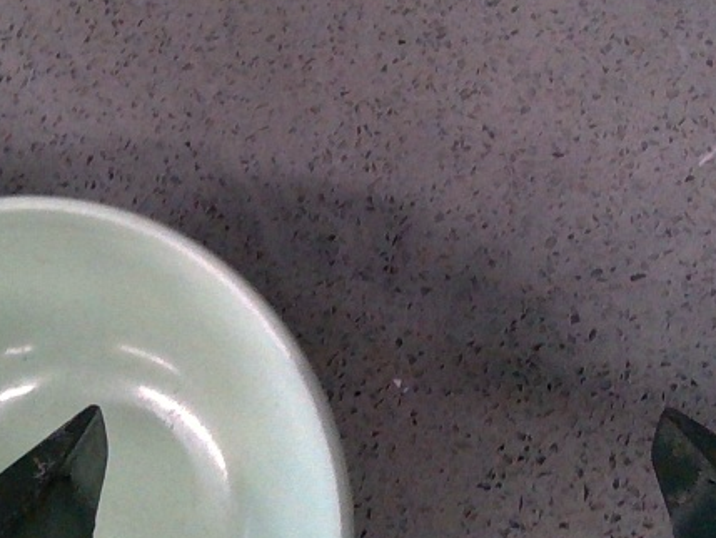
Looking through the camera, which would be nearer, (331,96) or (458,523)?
(458,523)

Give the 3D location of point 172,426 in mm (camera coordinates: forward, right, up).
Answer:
(167, -48, -41)

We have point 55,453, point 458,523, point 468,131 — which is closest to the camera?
point 55,453

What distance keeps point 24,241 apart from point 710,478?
124mm

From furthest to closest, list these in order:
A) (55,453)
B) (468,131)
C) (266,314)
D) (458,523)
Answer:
1. (468,131)
2. (458,523)
3. (266,314)
4. (55,453)

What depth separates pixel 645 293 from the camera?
0.18 meters

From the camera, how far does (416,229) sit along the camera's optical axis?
0.595ft

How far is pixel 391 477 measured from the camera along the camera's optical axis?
0.17 m

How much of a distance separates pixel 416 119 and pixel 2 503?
0.15 metres

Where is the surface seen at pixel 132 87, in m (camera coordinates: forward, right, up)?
(0.192, -0.066, 0.053)

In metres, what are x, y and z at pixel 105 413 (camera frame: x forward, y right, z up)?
(0.168, -0.065, -0.037)

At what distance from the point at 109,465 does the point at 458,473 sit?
0.09 metres

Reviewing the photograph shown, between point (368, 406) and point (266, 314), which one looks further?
point (368, 406)

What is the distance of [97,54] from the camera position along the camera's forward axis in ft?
0.64

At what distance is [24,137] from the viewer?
0.617ft

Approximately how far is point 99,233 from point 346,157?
81mm

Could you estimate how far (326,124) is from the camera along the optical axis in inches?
7.44

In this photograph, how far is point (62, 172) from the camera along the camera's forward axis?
18.5cm

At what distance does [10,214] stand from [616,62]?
0.539 feet

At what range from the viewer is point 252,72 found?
19.3cm

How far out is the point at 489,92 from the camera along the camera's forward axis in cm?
19.2

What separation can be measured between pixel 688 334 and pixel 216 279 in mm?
124
